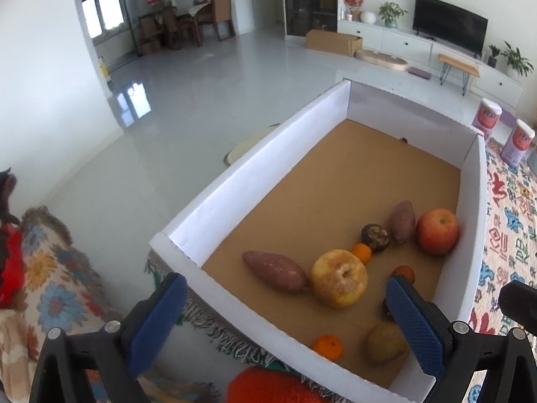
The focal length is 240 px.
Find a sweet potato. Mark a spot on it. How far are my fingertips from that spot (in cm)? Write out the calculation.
Where the fingertips would meet: at (284, 269), depth ≈ 13.1 cm
Sweet potato: at (275, 270), depth ≈ 26.8 cm
Forward = object depth − fingertip depth = 26.8 − 13.1 = 13.7 cm
Right of the fingertips ≈ -1.1 cm
Down from the fingertips ≈ 3.8 cm
Total distance = √(forward² + right² + down²) = √(13.7² + (-1.1)² + 3.8²) = 14.3 cm
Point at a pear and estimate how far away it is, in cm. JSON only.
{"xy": [386, 342], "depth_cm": 20.8}
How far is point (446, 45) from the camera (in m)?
1.784
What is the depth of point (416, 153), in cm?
43.6
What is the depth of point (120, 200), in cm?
113.2
